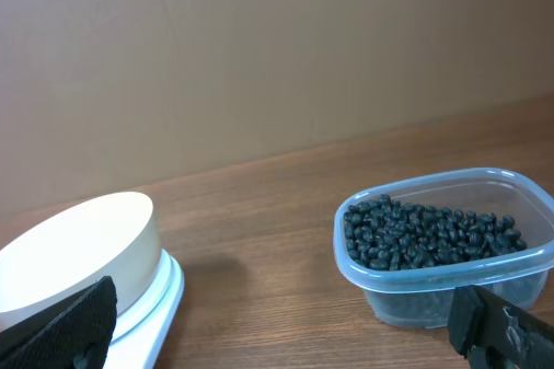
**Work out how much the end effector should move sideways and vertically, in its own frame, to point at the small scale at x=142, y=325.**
13.4 cm left and 19.1 cm down.

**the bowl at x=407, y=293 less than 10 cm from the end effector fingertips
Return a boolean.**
False

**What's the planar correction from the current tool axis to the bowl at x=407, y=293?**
7.9 cm right and 10.3 cm down.

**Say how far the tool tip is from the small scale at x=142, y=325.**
28.4 cm.

